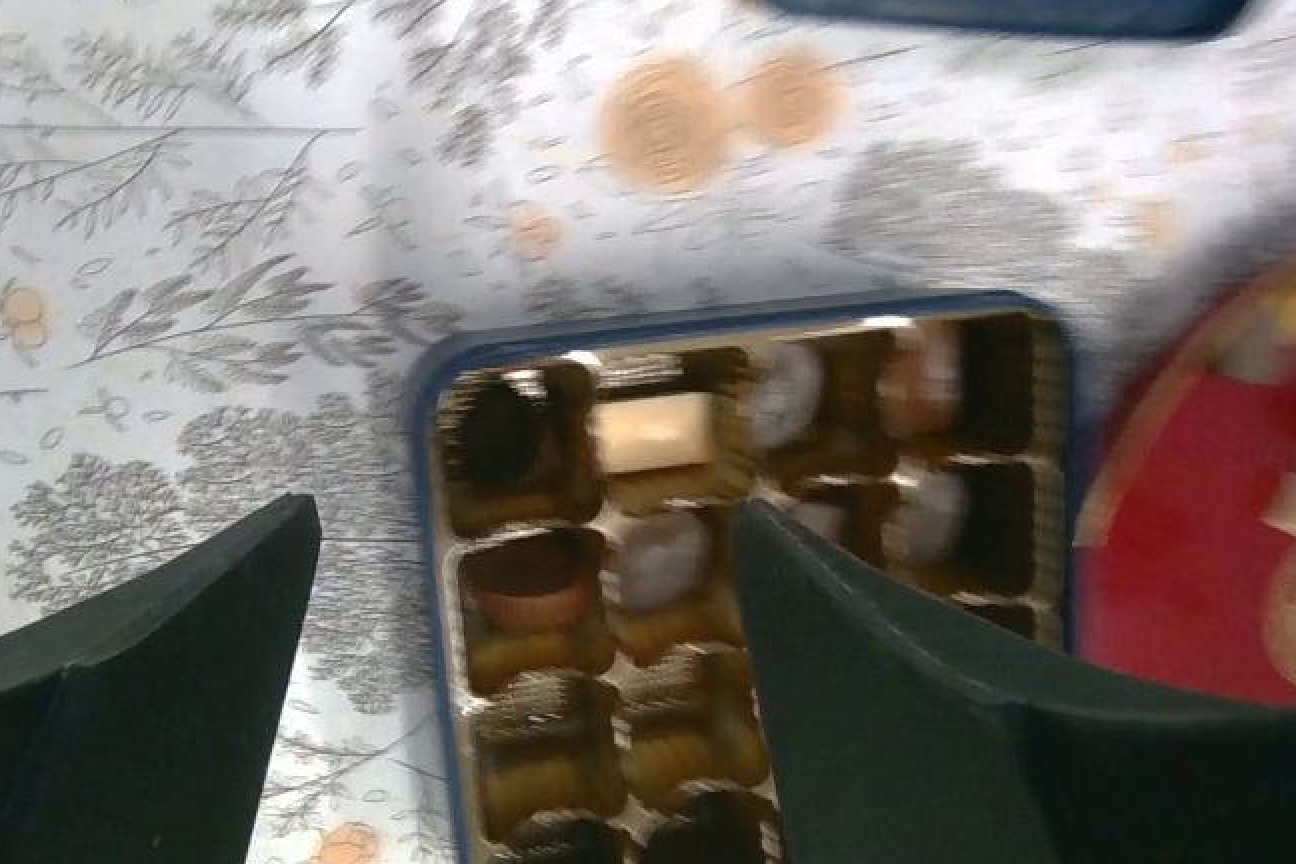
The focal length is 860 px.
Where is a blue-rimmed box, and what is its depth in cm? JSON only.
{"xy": [1017, 343], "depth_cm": 23.9}
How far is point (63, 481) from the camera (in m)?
0.24
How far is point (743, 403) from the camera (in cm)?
23.8
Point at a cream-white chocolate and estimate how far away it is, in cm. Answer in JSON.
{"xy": [653, 431], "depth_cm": 25.0}
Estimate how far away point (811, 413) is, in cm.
25.5
